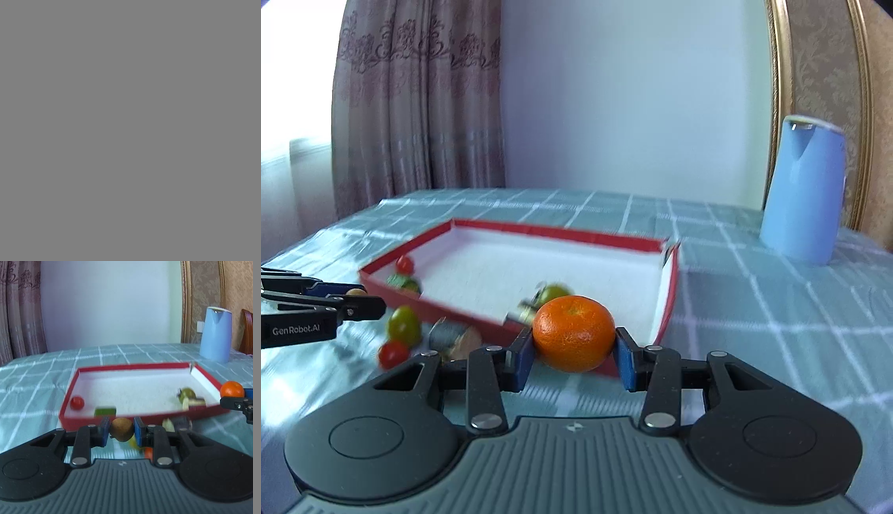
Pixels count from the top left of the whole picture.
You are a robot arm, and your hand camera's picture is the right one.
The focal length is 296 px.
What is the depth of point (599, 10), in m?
0.91
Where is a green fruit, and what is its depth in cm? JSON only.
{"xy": [404, 325], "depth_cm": 21.0}
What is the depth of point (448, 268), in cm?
34.6
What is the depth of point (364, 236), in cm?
46.6
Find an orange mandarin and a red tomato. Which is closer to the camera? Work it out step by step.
Orange mandarin: at (574, 333), depth ≈ 12.4 cm
Red tomato: at (393, 354), depth ≈ 18.6 cm
Compare the depths: 12.4 < 18.6
Closer: orange mandarin
